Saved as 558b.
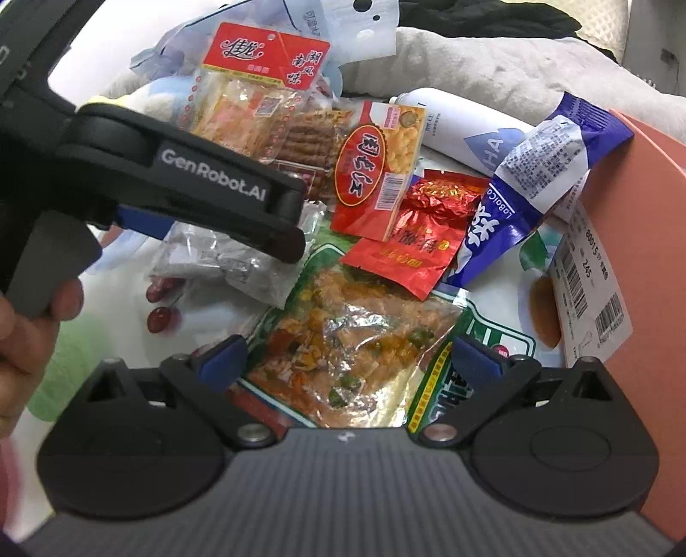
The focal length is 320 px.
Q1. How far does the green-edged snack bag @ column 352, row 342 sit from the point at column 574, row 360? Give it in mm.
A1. Approximately 116 millimetres

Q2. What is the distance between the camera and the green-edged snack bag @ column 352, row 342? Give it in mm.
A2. Approximately 148 millimetres

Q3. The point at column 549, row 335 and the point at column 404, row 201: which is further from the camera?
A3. The point at column 404, row 201

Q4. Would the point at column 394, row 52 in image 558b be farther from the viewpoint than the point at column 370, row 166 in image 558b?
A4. Yep

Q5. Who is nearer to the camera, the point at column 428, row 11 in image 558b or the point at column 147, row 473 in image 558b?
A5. The point at column 147, row 473 in image 558b

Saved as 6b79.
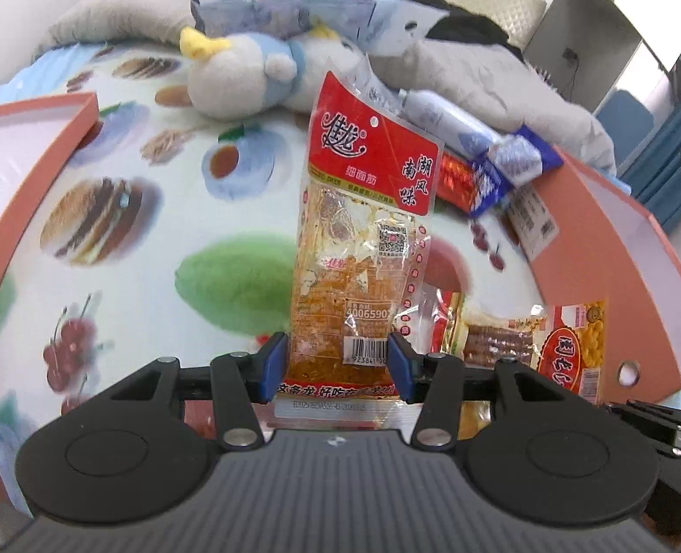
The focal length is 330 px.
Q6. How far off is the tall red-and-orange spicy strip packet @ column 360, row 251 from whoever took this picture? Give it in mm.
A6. Approximately 158 millimetres

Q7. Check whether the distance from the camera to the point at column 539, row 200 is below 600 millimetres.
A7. Yep

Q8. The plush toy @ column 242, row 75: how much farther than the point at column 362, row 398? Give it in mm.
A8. Approximately 102 millimetres

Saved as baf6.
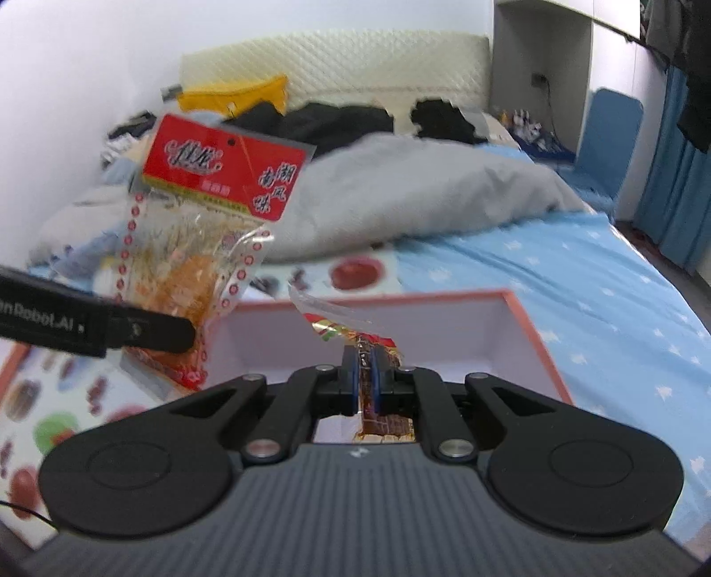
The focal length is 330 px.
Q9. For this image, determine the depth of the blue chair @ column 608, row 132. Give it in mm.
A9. Approximately 1152 millimetres

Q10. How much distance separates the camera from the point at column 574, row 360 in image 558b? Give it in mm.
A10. Approximately 128 millimetres

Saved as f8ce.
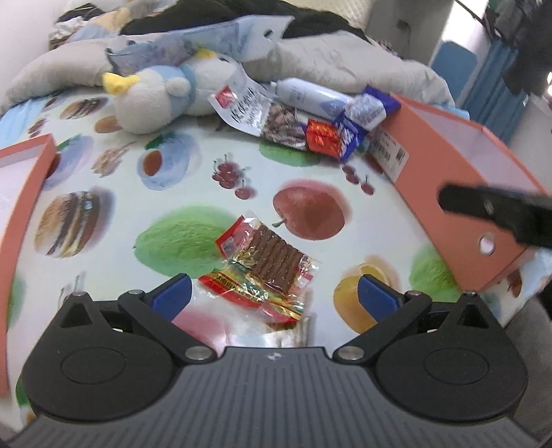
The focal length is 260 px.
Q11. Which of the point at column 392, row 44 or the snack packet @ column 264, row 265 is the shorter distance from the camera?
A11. The snack packet @ column 264, row 265

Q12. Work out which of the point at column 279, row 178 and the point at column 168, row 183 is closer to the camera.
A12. The point at column 168, row 183

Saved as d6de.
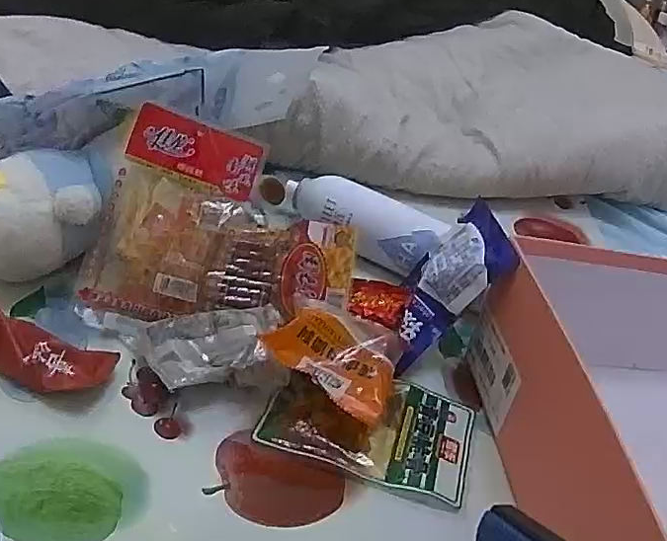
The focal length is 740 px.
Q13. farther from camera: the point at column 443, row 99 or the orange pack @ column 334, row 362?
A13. The point at column 443, row 99

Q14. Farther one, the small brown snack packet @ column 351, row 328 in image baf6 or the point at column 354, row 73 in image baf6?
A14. The point at column 354, row 73 in image baf6

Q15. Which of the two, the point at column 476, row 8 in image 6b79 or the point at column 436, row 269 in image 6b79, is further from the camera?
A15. The point at column 476, row 8 in image 6b79

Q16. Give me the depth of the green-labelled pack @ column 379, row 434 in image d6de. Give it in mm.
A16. Approximately 495 millimetres

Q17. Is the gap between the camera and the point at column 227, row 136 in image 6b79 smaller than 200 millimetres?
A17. Nope

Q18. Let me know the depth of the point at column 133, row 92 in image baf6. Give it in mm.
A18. Approximately 1539 millimetres

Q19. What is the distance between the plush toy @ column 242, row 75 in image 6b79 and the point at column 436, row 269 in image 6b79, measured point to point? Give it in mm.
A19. Approximately 256 millimetres

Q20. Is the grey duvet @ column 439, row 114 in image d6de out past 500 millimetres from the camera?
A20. Yep

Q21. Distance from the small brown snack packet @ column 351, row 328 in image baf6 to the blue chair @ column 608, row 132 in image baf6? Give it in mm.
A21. Approximately 1717 millimetres

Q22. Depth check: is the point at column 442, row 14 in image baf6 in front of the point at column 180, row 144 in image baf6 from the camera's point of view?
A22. Nope

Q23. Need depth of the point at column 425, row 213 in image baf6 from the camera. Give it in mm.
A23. Approximately 584 millimetres

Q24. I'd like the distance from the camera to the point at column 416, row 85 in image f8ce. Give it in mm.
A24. Approximately 653 millimetres

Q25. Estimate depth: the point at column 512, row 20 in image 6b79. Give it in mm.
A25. Approximately 1275 millimetres

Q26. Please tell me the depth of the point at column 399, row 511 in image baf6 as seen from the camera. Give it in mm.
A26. Approximately 41 millimetres

